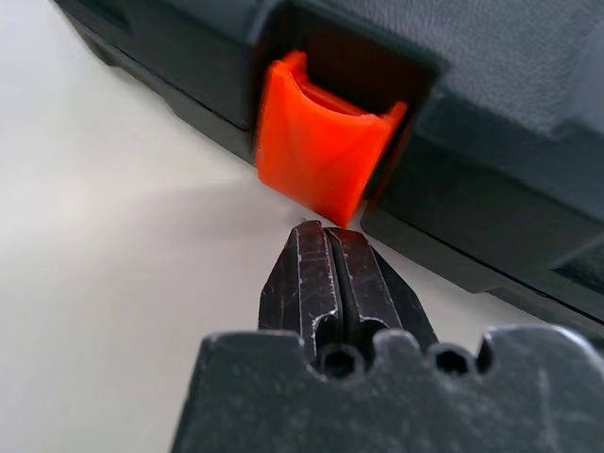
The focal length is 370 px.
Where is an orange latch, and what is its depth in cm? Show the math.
Pixel: (319, 148)
Edges: (262, 109), (375, 166)
Span in the image = √((375 - 262)² + (166 - 109)²) = 127 px
Real span ≈ 2.7 cm
Depth = focal length · real span / span in the image = 370 · 2.7 / 127 = 7.9 cm
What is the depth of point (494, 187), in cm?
6.2
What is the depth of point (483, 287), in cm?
9.3
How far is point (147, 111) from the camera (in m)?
0.13
